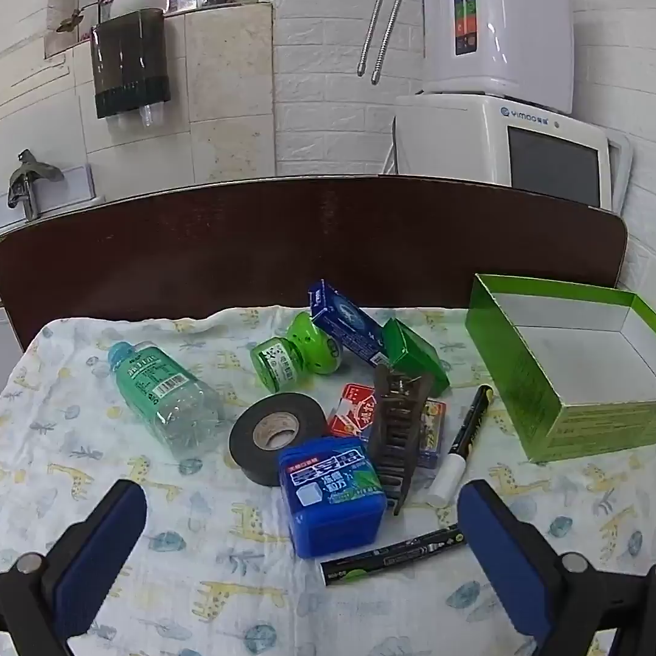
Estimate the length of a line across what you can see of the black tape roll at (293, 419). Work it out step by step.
Physical span ≈ 7.4 cm
Opposite edges: (242, 469), (308, 396)
Span in the image = √((308 − 242)² + (469 − 396)²) = 98 px
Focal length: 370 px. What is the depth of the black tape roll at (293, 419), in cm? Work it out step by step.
Depth = focal length × physical span / span in the image = 370 × 7.4 / 98 = 27.9 cm
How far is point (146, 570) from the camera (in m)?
0.21
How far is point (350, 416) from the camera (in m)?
0.29
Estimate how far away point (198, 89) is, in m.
0.62
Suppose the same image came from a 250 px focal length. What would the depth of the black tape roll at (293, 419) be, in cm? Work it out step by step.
Depth = focal length × physical span / span in the image = 250 × 7.4 / 98 = 18.9 cm
